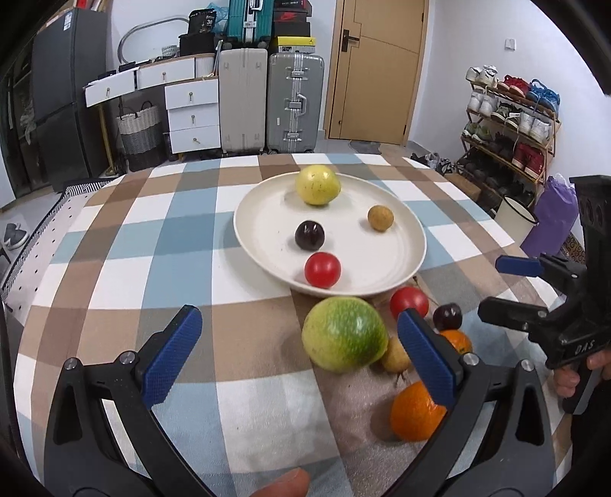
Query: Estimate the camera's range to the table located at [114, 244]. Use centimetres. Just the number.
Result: 21.0
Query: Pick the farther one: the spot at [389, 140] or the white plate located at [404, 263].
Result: spot at [389, 140]
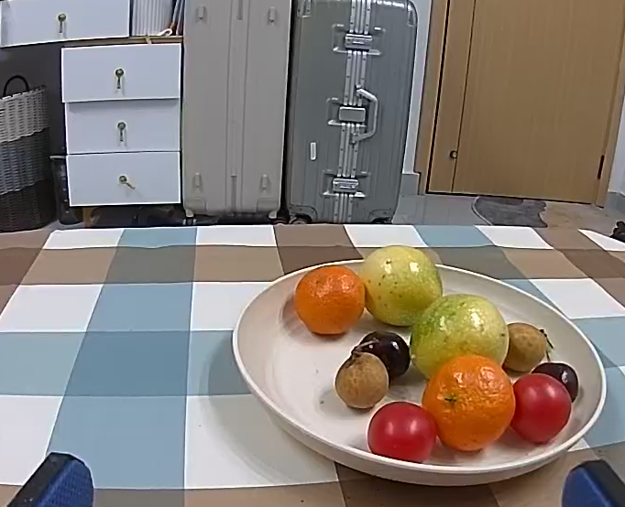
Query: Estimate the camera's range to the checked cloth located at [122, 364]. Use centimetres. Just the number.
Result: 29.4
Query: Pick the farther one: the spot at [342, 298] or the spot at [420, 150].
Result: spot at [420, 150]
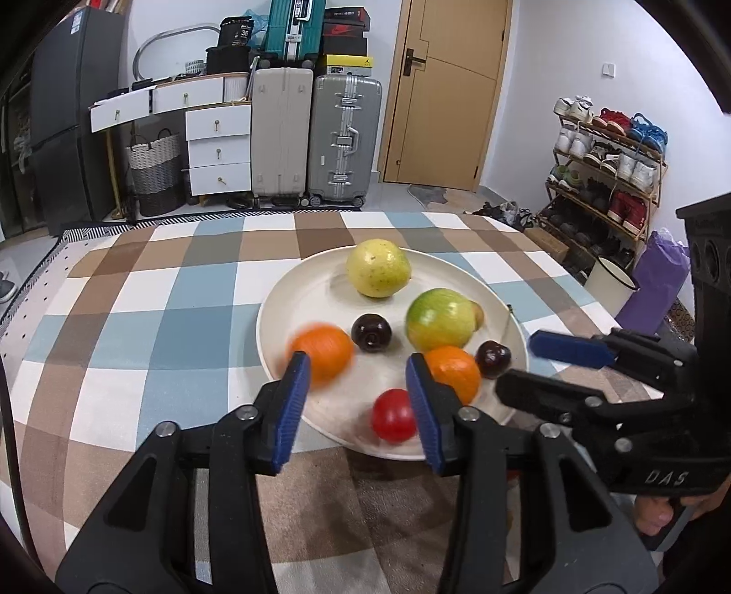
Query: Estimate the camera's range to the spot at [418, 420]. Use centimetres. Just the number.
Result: 9.1
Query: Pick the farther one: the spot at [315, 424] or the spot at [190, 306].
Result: spot at [190, 306]
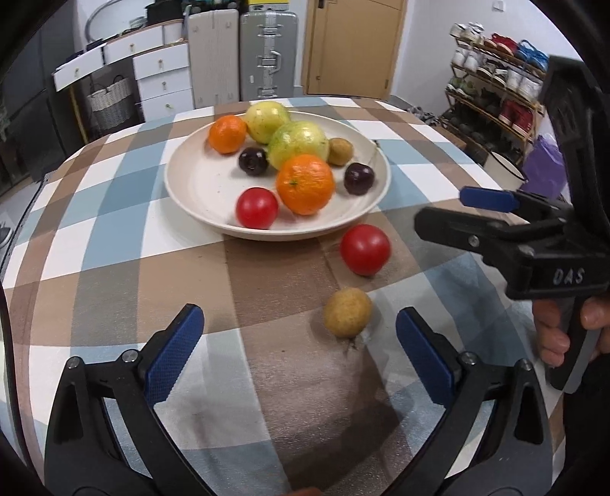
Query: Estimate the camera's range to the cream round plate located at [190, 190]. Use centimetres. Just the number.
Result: 18.1
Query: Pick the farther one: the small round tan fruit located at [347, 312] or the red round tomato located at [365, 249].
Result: red round tomato
